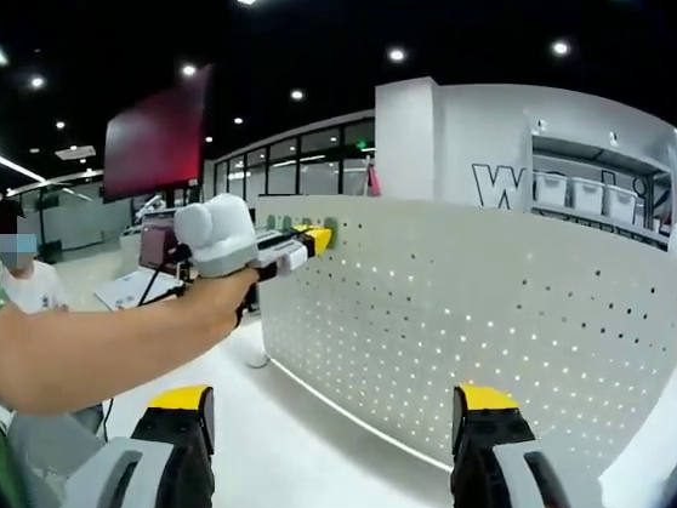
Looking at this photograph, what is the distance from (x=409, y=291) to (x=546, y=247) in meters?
0.163

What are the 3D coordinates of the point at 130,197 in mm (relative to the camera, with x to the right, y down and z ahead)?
(-711, -212, 652)

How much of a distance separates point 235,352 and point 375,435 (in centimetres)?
39.6

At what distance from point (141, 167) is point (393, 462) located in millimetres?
979

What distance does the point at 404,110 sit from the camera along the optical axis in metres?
2.393

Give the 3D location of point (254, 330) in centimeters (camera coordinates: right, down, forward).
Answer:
(-24.2, 21.8, 68.6)

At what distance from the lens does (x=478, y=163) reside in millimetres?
2218

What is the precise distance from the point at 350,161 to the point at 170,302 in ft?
13.073

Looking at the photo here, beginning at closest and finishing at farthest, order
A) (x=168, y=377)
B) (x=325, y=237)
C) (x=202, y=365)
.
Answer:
(x=325, y=237) < (x=168, y=377) < (x=202, y=365)

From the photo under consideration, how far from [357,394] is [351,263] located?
21.6 centimetres

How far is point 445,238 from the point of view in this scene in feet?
0.820

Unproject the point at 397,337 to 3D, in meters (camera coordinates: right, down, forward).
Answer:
(0.075, 0.105, 0.307)

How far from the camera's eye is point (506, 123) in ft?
6.287

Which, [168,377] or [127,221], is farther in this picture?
[127,221]

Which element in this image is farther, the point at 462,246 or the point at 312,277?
the point at 312,277

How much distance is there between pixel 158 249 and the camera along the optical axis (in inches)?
29.60

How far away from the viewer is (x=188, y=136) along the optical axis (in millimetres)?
539

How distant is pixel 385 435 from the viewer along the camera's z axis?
344 millimetres

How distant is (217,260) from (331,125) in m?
4.346

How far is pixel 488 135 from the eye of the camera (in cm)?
208.1

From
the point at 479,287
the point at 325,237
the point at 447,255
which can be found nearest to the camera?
the point at 479,287

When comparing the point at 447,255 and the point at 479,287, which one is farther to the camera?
the point at 447,255

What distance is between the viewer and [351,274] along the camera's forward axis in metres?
0.347
